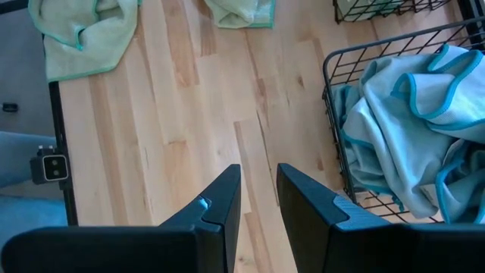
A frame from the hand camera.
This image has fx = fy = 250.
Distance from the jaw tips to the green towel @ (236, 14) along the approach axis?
about 36.4 cm

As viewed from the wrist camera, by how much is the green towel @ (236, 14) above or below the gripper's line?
up 10.3 cm

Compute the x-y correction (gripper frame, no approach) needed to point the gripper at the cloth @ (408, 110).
right 19.5 cm / down 2.0 cm

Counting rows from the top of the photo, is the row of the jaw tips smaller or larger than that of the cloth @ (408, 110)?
larger

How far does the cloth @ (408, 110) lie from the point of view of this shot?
about 30.1 cm

